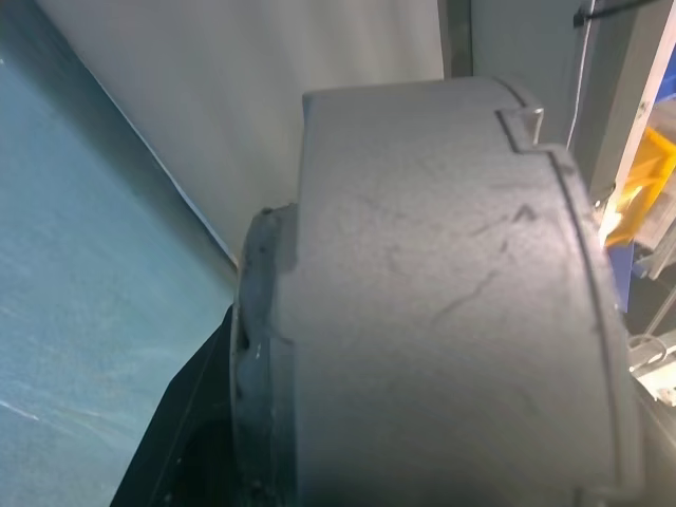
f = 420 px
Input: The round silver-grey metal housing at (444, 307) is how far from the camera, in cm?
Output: 5.8 centimeters.
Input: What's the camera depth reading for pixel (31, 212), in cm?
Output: 28.9 centimeters.
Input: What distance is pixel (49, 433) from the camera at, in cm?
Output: 21.0 centimeters.
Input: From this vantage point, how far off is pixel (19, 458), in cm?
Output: 18.9 centimeters.
